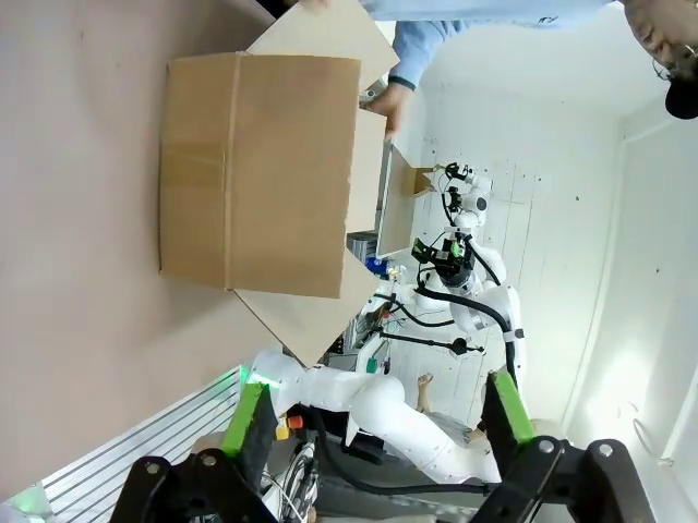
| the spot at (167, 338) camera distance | 18in |
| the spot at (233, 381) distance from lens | 36in |
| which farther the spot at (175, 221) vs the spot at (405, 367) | the spot at (405, 367) |
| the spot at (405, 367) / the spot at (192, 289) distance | 121in |
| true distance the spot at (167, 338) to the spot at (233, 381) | 19in |
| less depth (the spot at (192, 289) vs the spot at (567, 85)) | the spot at (192, 289) |
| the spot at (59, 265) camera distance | 12in |
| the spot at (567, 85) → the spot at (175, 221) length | 108in |
